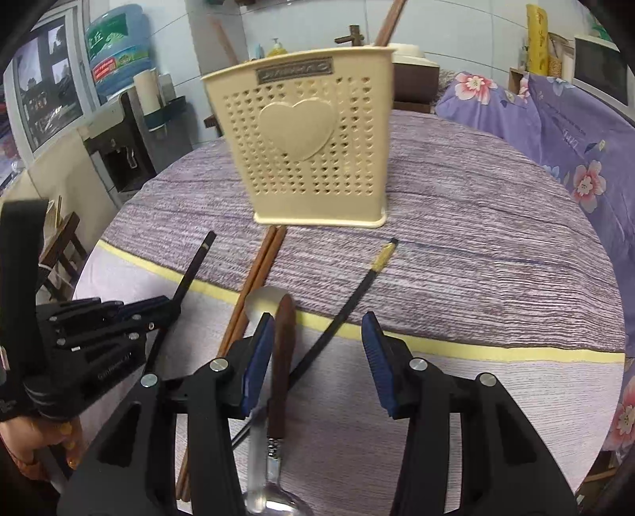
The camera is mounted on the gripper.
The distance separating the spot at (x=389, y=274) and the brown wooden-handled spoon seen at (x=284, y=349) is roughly 97 millimeters.
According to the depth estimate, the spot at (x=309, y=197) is 212 millimeters from the camera.
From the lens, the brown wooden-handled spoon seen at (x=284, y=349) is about 142 millimeters away.
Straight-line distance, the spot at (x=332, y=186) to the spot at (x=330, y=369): 141 millimeters.
